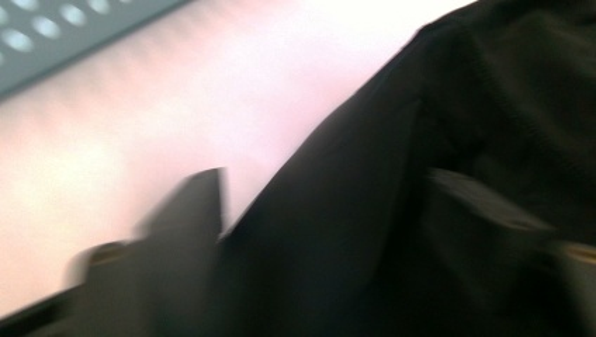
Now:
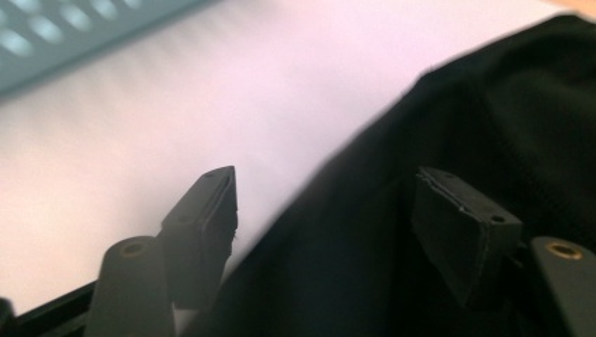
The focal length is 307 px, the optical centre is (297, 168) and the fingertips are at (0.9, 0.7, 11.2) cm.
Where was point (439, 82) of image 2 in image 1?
[435, 33]
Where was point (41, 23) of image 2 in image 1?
[40, 21]
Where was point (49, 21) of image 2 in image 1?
[48, 19]
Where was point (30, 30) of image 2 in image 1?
[30, 27]
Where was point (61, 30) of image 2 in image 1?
[58, 26]
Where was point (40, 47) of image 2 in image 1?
[40, 42]
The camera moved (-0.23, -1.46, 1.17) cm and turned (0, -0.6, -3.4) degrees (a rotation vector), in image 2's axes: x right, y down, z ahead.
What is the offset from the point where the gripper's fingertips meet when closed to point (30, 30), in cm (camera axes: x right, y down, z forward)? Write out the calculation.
In image 1: (30, 27)
Lens distortion: small
Without the rotation = (30, 27) rotated by (0, 0.6, 3.4) degrees = (44, 13)
Disparity in y = 13 - 30 = -17 px
Pixels from centre = 13 - 168 = -155 px
Depth = (focal length * move down - pixels from centre * move ahead) / disparity = (307 * (-1.46) - (-155) * 1.17) / (-17) = (-448.22 - (-181.35)) / (-17) = -266.87 / (-17) = 15.7 cm
Right of the camera: about -13.8 cm
Down from the camera: about -7.1 cm
Offset = (right, down, depth) - fingertips = (-13.8, -7.1, 15.7) - (0.9, 0.7, 11.2) = (-14.7, -7.8, 4.5) cm
Between the fingers? no
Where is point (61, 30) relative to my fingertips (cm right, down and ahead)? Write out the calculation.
In image 1: (58, 26)
Lens distortion: small
Without the rotation = (58, 26) rotated by (0, 0.6, 3.4) degrees = (72, 13)
Disparity in y = 13 - 30 = -17 px
Pixels from centre = 13 - 168 = -155 px
Depth = (focal length * move down - pixels from centre * move ahead) / disparity = (307 * (-1.46) - (-155) * 1.17) / (-17) = (-448.22 - (-181.35)) / (-17) = -266.87 / (-17) = 15.7 cm
Right of the camera: about -12.2 cm
Down from the camera: about -7.2 cm
Offset = (right, down, depth) - fingertips = (-12.2, -7.2, 15.7) - (0.9, 0.7, 11.2) = (-13.1, -7.9, 4.5) cm
Between the fingers? no
